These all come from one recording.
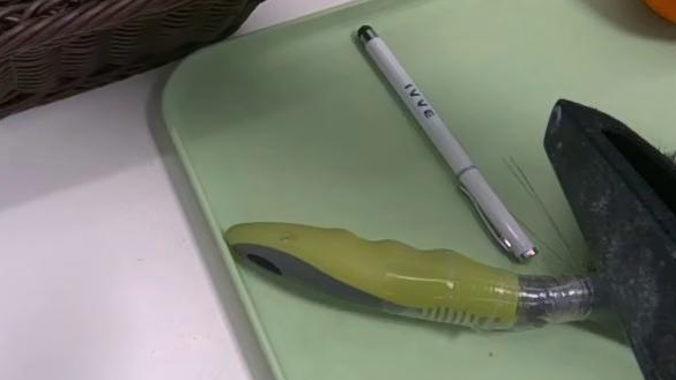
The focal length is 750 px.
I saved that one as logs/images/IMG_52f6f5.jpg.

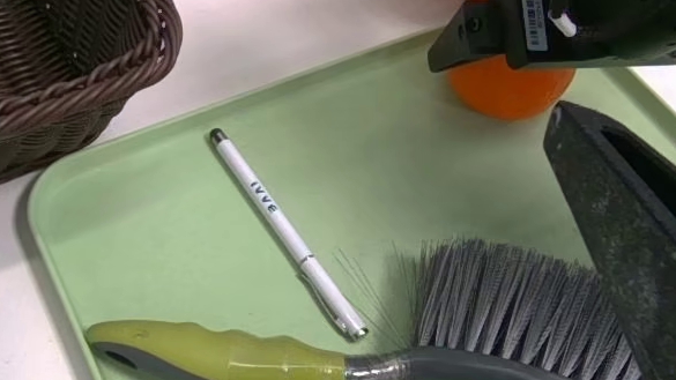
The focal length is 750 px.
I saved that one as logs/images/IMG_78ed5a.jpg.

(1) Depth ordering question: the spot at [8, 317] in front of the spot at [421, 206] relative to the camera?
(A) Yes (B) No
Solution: (A) Yes
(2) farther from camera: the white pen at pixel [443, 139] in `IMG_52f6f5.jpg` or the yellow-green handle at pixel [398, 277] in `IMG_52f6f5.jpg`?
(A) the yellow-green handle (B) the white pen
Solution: (B) the white pen
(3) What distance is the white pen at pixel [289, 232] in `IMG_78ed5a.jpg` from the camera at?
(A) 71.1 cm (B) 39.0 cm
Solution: (B) 39.0 cm
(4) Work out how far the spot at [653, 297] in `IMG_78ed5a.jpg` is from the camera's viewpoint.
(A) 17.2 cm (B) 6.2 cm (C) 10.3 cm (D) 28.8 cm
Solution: (C) 10.3 cm
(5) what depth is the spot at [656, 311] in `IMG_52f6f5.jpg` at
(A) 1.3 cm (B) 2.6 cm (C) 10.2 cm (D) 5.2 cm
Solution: (C) 10.2 cm
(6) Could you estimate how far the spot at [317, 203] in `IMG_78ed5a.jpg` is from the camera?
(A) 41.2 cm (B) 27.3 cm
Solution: (A) 41.2 cm
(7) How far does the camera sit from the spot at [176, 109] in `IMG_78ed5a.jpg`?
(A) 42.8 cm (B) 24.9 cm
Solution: (A) 42.8 cm
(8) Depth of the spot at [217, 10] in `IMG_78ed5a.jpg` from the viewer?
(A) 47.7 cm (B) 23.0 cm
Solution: (A) 47.7 cm
